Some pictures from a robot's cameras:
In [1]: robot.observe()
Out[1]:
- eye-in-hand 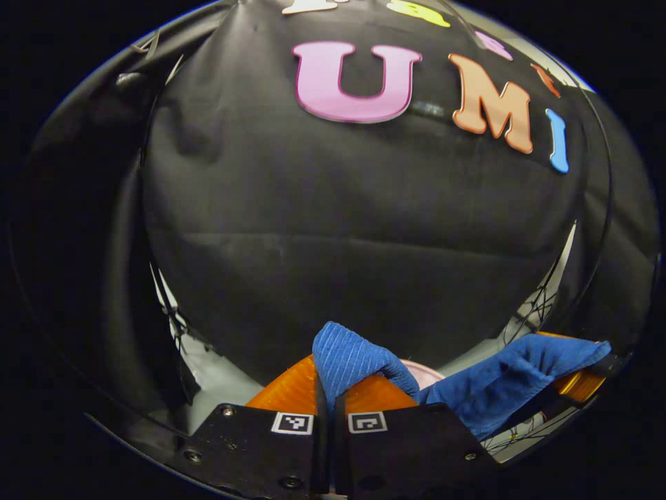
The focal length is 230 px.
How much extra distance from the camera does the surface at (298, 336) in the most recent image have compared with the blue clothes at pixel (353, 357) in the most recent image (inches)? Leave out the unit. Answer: 18.5
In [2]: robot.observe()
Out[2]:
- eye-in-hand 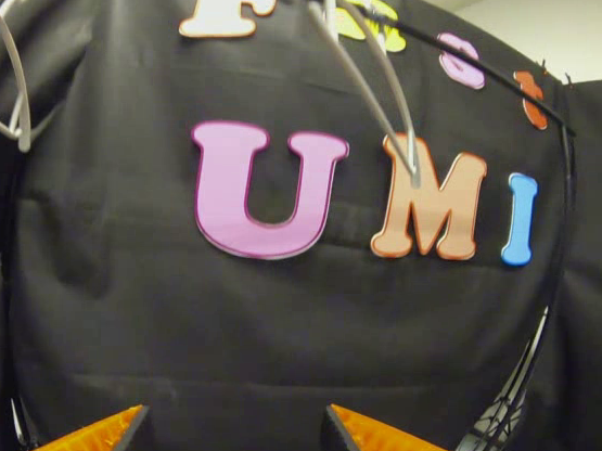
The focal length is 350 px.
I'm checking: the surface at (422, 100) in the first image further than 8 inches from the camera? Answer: Yep.
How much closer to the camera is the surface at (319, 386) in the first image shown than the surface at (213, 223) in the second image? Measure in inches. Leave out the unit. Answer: 21.6
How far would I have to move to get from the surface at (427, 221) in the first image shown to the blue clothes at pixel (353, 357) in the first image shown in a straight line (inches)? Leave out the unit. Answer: 17.6
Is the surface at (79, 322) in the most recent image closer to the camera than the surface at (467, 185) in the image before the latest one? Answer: Nope.
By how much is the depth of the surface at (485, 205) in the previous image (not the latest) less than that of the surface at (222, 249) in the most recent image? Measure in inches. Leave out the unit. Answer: 7.4
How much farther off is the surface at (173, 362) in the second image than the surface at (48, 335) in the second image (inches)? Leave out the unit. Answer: 4.4
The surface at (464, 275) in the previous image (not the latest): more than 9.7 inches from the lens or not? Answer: Yep.
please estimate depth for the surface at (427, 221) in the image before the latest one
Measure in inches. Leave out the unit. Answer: 18.9
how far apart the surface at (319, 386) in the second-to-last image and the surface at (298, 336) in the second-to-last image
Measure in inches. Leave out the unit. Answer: 21.0
